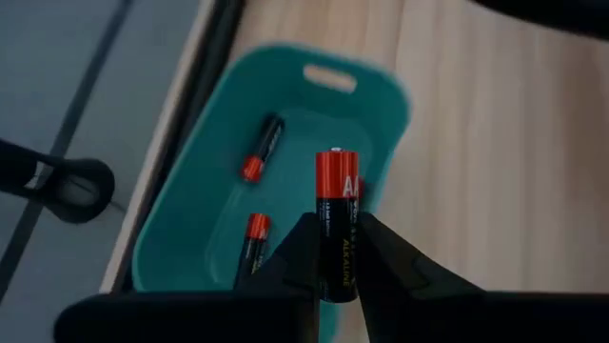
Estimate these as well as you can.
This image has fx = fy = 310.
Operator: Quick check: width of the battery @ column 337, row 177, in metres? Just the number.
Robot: 0.010
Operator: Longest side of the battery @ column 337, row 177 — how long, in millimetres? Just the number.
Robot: 46
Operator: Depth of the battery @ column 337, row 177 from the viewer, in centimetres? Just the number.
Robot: 9.3
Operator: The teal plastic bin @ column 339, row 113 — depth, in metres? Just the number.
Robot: 0.206
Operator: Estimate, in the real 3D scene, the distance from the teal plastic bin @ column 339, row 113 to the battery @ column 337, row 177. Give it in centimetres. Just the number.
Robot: 12.1
